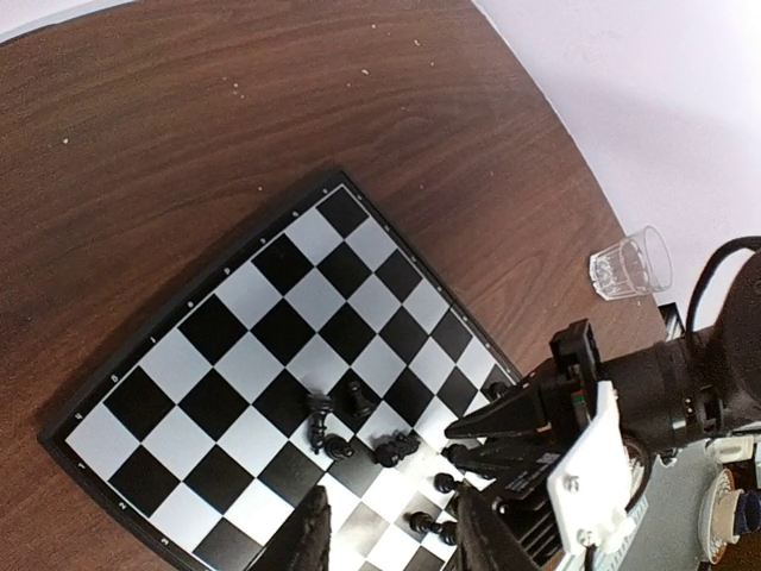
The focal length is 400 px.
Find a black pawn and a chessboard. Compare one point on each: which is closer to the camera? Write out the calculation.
Black pawn: pixel (363, 407), depth ≈ 25.9 cm
Chessboard: pixel (183, 437), depth ≈ 19.7 cm
Compare the depths: 19.7 < 25.9
Closer to the camera: chessboard
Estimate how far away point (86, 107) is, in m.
0.213
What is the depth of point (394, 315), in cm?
28.9
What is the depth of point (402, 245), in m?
0.308
